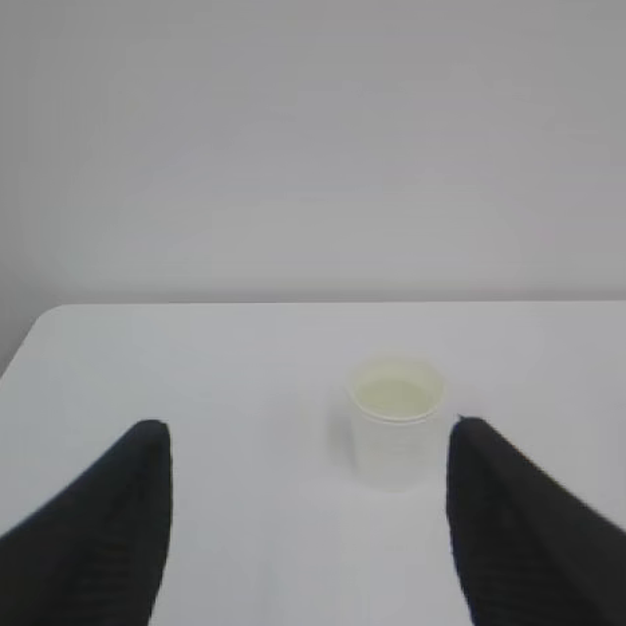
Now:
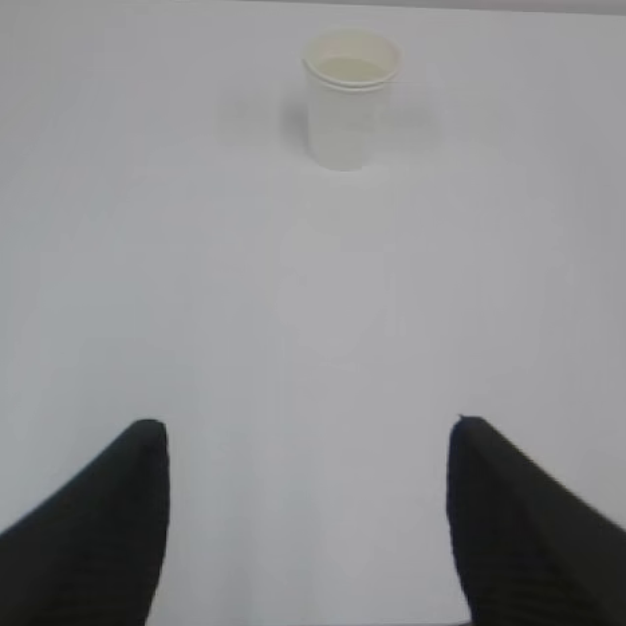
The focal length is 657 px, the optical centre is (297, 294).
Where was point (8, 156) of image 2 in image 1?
[51, 485]
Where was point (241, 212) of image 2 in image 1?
[284, 551]
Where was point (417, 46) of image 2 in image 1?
[461, 344]
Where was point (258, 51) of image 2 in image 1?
[303, 355]
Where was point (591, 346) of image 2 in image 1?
out of view
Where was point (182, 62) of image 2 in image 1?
[230, 369]
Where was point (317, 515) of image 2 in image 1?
out of view
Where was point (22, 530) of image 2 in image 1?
on the gripper
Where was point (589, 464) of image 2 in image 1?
out of view
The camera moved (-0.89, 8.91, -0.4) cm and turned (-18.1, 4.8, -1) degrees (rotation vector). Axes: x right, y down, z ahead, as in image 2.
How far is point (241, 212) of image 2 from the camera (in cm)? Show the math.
Same point in image 1: (284, 551)
Lens distortion: small
Corrected for the turn = (284, 551) rotated by (18.1, -4.8, 1) degrees = (229, 331)
Parallax in y = 331 - 212 = 119 px
Pixels from centre = 331 - 294 = 37 px
Depth = (focal length * move down - pixels from centre * move ahead) / parallax = (657 * 8.91 - 37 * (-0.4)) / 119 = (5853.87 - (-14.8)) / 119 = 5868.67 / 119 = 49.3 cm
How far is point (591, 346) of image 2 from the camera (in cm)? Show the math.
Same point in image 1: out of view, so can't triangulate
Estimated depth ≈ 43.2 cm
